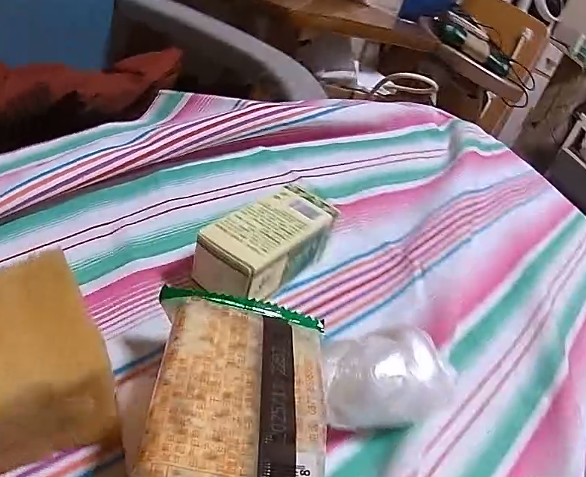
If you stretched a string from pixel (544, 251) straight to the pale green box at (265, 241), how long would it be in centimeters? roughly 28.9 centimetres
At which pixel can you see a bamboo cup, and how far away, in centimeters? no bamboo cup visible
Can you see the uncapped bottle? no
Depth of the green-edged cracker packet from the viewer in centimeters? roughly 9.9 centimetres
